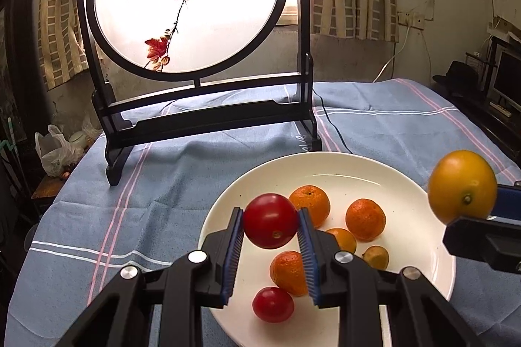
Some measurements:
Input: Between the smooth smaller orange fruit at (345, 239) and the white plate, which is nearer the lens?
Output: white plate
Input: Which one is more in the foreground, the soft blue cloth or the red tomato at (271, 221)?
Output: red tomato
Input: Can I get the width of the red tomato at (271, 221) in millimetres?
Output: 27
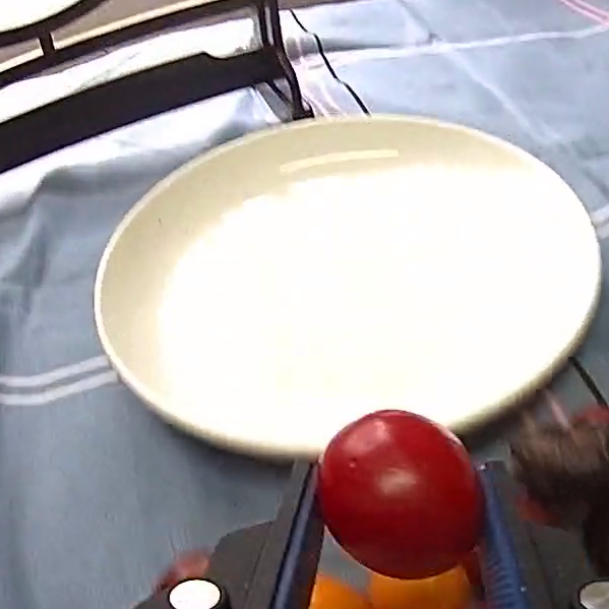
Input: Between the red fruit at (397, 481) and the white plate, which is nearer the lens?
Output: red fruit
Input: Can I get the width of the red fruit at (397, 481) in millimetres?
Output: 27
